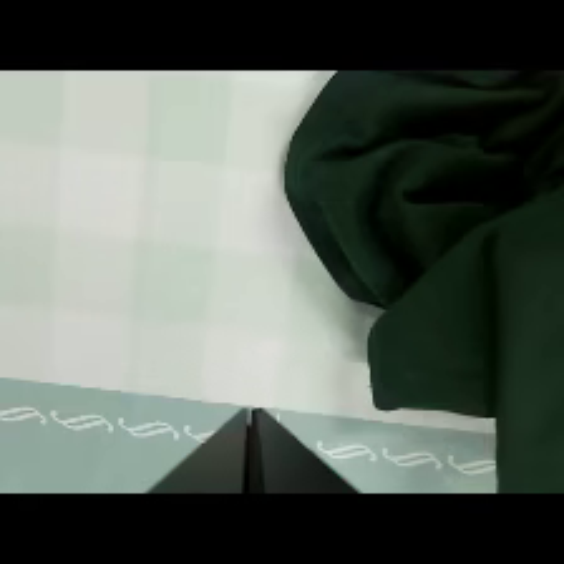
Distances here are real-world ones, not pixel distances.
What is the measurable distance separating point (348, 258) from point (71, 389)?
165 mm

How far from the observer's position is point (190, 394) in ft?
1.045

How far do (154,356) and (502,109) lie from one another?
0.708 feet

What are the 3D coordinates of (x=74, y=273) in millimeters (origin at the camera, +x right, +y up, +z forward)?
(-90, 21, 304)

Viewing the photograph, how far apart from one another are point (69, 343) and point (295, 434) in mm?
134

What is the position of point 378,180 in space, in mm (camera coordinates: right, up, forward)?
(65, 65, 281)

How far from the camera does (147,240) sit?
0.301 metres

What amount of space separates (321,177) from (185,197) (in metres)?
0.070

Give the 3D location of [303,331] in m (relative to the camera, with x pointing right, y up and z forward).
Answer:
(0.032, -0.010, 0.312)

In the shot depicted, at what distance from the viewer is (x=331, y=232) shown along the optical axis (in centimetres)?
28.9

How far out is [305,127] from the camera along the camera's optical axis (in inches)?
11.11

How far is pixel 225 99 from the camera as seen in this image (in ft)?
0.938

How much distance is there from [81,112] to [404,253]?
0.175 m

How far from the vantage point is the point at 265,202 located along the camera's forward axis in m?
0.298

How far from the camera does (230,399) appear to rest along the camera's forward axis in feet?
1.046

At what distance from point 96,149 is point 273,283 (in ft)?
0.370

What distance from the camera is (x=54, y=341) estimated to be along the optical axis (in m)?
0.312

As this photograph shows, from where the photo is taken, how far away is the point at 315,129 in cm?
28.2
